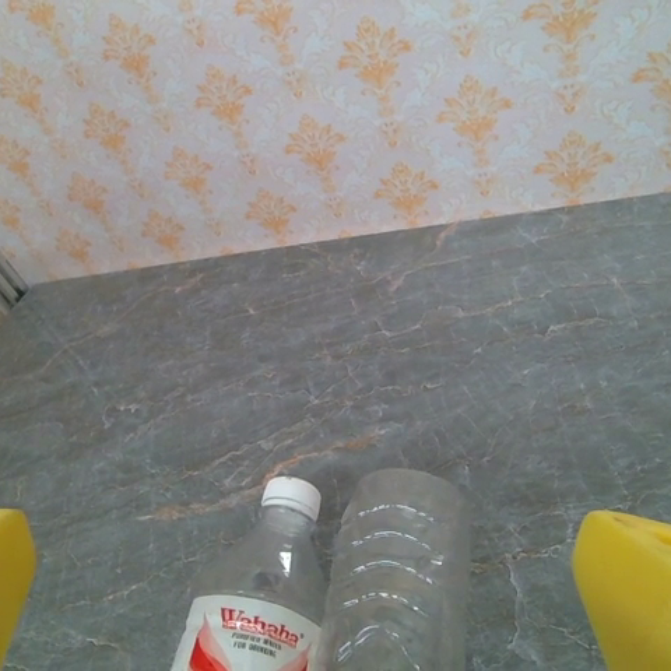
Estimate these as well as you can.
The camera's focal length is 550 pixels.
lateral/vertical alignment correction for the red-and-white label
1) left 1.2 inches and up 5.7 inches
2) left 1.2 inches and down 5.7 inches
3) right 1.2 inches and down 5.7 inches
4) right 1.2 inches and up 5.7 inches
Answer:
2)
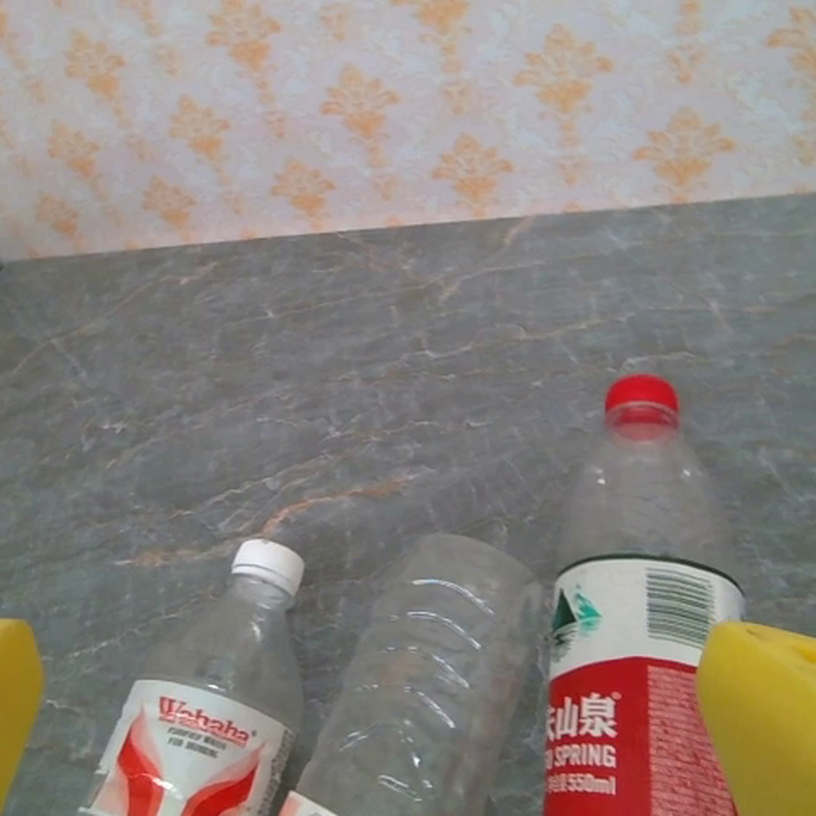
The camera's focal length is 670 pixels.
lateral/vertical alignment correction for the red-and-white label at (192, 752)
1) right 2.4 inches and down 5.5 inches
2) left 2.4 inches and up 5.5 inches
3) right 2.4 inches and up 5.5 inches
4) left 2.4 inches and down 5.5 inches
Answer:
4)
